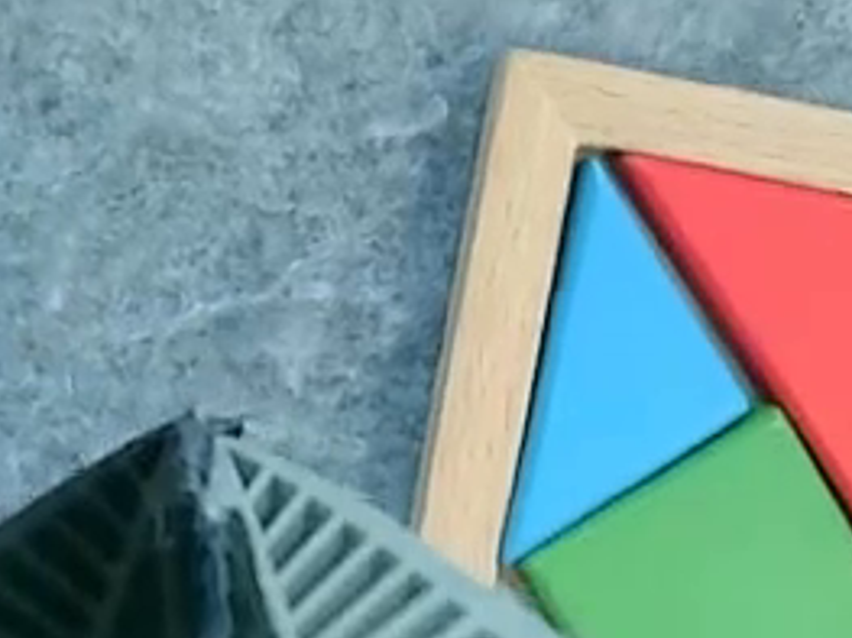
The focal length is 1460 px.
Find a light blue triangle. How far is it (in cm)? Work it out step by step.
Pixel: (620, 370)
Edges: (543, 357), (753, 397)
Apparent size = sqrt((753 - 543)^2 + (397 - 357)^2) = 214 px
True size ≈ 2.5 cm
Depth = focal length * true size / apparent size = 1460 * 2.5 / 214 = 17.1 cm
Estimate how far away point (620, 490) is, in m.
0.168
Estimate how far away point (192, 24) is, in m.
0.177
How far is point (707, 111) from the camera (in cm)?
17.0
